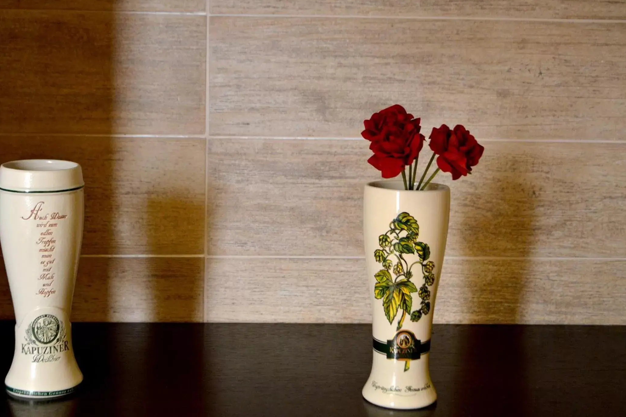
(1) Check the photo: how much farther is the spot at pixel x=320, y=61 than the tall cream ceramic vase @ x=42, y=270? A rough figure will do.
Solution: 0.2 meters
(2) Looking at this photo, what's the depth of the spot at pixel x=313, y=117? A rough figure will do.
Solution: 1.3 meters
(3) How far does the camera sit from the spot at pixel x=218, y=194? A rough figure will do.
Solution: 1.4 meters
(4) Could you estimate how far the spot at pixel x=572, y=324 is from the camera? A rough figure will do.
Solution: 1.4 meters
